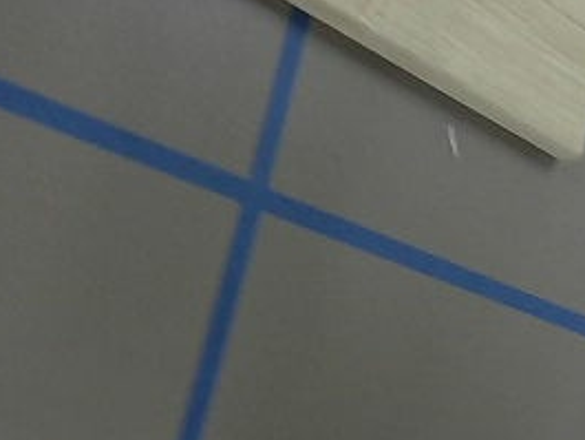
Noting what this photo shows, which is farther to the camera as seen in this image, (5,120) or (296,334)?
(296,334)

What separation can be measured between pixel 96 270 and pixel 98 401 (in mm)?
49

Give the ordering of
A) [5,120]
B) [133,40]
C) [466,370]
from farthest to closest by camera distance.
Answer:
[466,370], [133,40], [5,120]

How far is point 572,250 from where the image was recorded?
0.531 m

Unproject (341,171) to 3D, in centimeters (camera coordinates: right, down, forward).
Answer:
(2.2, -2.2, 45.5)

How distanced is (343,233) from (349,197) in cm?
1.6

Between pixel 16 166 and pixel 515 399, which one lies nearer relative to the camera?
pixel 16 166

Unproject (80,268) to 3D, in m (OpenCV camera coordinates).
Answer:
(-0.079, 0.018, 0.395)

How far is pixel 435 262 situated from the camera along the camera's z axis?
0.483 m

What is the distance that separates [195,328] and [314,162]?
88 millimetres

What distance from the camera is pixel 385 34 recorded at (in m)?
0.448

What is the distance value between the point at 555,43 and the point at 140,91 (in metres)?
0.217

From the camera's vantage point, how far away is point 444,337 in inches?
19.13

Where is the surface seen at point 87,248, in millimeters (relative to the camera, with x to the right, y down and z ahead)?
(-76, 11, 396)

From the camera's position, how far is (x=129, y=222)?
404 millimetres

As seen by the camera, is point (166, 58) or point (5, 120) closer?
point (5, 120)

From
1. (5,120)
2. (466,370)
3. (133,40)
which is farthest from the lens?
(466,370)

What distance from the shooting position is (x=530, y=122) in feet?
1.631

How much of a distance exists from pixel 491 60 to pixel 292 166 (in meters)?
0.115

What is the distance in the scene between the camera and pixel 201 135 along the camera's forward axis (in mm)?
420

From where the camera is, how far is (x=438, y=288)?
483mm

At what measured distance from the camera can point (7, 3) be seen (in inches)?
14.97

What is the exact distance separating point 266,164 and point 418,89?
0.090 meters
